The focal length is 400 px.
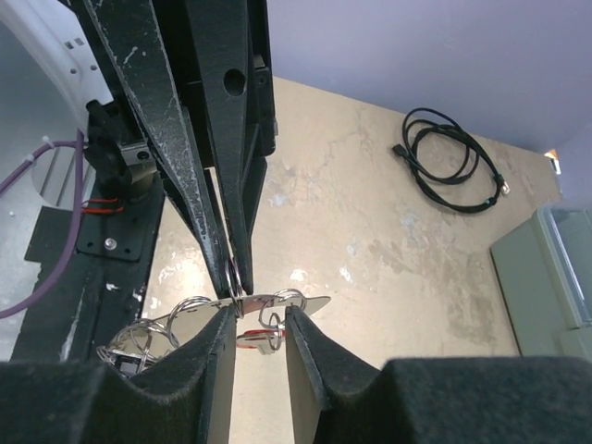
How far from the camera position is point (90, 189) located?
458 millimetres

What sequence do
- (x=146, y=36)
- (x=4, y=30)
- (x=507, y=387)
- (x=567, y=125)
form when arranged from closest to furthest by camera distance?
(x=507, y=387) < (x=146, y=36) < (x=4, y=30) < (x=567, y=125)

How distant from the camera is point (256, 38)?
17.9cm

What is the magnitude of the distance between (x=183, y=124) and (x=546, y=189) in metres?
0.82

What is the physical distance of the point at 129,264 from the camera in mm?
443

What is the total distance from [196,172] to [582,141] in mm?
903

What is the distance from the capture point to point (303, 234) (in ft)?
1.79

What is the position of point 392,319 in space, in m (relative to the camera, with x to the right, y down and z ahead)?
(0.126, 0.129, 0.538)

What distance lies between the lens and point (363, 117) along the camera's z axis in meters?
0.69

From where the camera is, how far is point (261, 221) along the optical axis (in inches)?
20.91

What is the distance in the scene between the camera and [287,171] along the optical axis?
1.912 feet

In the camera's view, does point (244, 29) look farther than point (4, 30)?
No

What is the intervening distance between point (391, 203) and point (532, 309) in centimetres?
23.9

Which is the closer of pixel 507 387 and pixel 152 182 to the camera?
pixel 507 387

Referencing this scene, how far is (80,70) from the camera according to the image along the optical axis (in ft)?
1.17

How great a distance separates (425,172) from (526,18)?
0.26 metres

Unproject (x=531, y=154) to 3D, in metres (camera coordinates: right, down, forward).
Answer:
(0.458, -0.131, 0.816)

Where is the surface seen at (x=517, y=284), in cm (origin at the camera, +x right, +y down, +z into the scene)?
(31.7, 9.0, 59.7)

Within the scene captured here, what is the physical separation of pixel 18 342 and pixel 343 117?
54.6cm

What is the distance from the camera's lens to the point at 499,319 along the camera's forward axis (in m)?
0.60

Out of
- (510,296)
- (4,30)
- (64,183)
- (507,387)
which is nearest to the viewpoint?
(507,387)

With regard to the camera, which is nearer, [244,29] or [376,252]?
[244,29]

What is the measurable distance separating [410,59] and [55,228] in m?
0.57
